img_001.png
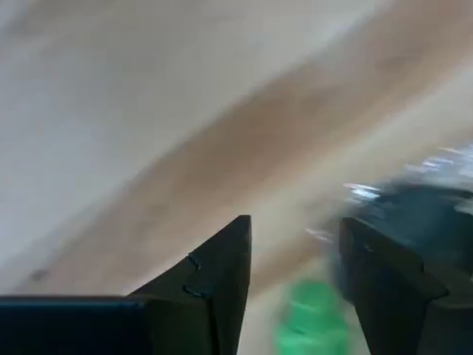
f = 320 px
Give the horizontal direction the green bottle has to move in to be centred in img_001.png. left
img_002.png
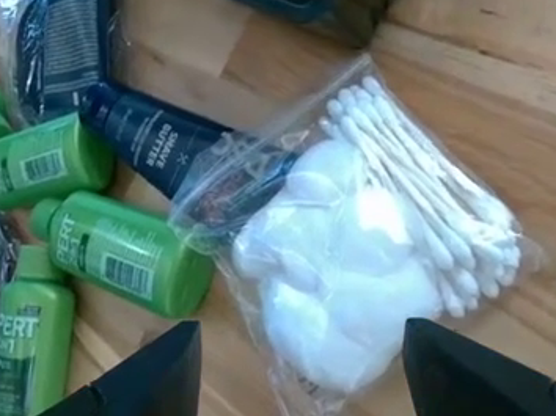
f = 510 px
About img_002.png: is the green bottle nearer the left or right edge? left
